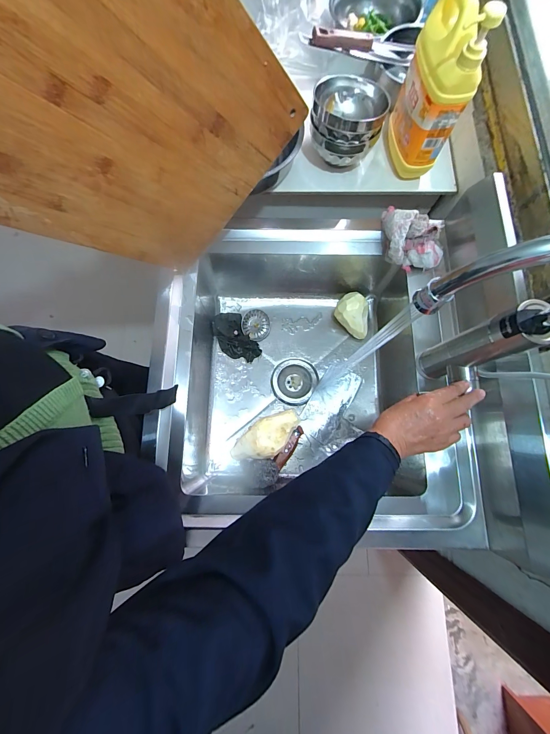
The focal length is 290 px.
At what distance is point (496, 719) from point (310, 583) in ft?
6.223

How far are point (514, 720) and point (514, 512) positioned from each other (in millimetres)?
1538

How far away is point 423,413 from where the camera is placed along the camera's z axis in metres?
0.380

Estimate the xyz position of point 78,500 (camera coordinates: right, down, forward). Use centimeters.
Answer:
(-13.8, 9.4, 20.6)

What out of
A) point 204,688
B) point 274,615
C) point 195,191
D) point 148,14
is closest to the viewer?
point 204,688

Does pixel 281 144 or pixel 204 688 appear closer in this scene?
pixel 204 688

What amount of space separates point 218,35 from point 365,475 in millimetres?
492

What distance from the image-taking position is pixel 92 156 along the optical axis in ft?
1.085

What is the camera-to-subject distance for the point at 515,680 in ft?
4.034

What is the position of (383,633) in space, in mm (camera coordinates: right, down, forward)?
(461, 1136, 1247)

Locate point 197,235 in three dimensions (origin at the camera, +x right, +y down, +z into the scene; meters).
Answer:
(-0.134, -0.227, 0.504)

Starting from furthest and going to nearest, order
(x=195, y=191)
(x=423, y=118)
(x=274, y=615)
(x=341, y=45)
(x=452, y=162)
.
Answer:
1. (x=452, y=162)
2. (x=341, y=45)
3. (x=423, y=118)
4. (x=195, y=191)
5. (x=274, y=615)

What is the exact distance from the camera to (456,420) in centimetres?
38.4

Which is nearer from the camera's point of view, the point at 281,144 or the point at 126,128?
the point at 126,128

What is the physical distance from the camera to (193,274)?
575 mm

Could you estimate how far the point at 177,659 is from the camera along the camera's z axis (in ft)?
0.605

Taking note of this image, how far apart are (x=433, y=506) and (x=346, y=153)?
65.1cm

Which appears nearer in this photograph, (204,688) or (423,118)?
(204,688)

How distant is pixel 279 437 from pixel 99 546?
0.422 meters

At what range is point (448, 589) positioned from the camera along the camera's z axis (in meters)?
0.613

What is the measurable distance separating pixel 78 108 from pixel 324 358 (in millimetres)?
586

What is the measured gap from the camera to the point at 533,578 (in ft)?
1.401

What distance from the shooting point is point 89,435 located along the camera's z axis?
0.776ft
